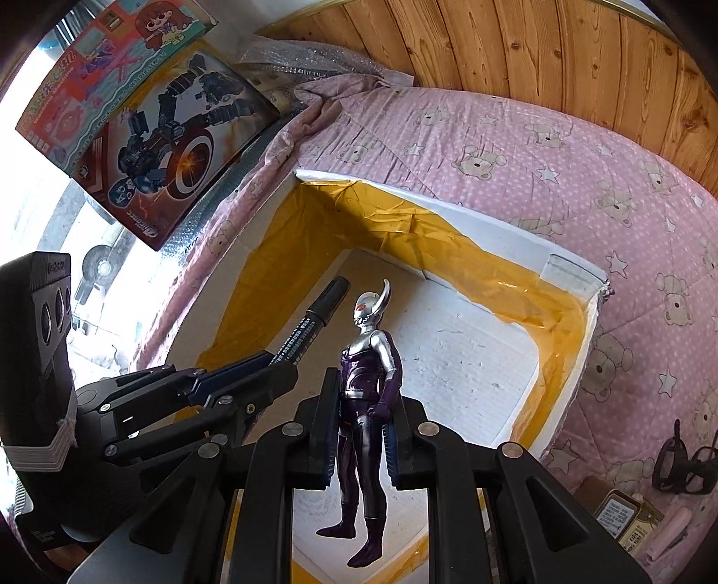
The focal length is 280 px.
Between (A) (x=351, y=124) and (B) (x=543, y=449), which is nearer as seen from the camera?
(B) (x=543, y=449)

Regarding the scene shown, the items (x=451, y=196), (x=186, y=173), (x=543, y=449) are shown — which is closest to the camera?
(x=543, y=449)

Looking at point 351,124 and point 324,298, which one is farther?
point 351,124

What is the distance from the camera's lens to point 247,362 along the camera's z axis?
149 millimetres

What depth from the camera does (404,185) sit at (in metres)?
0.308

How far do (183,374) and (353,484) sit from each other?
10.8 cm

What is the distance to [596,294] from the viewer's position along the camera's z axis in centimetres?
9.1

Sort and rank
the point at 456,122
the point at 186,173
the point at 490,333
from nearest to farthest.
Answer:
the point at 490,333, the point at 456,122, the point at 186,173

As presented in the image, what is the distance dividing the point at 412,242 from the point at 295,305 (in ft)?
0.444

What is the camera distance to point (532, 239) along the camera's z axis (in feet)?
0.353

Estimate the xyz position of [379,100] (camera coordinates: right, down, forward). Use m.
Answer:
(0.038, -0.368, 0.400)

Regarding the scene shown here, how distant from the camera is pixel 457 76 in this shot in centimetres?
33.7

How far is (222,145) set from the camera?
0.496 metres

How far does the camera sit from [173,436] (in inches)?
3.25

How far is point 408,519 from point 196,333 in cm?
23.5

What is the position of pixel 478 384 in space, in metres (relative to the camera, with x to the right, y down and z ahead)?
(0.095, 0.064, 0.201)

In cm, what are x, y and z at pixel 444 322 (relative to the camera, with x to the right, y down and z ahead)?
(7.3, 1.5, 23.1)

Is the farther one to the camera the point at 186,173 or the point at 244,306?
the point at 186,173

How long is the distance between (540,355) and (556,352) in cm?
3.7

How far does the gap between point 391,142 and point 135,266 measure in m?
0.724

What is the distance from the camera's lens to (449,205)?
0.131 meters

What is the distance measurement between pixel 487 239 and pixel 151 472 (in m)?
0.184

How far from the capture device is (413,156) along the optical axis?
32.0 centimetres
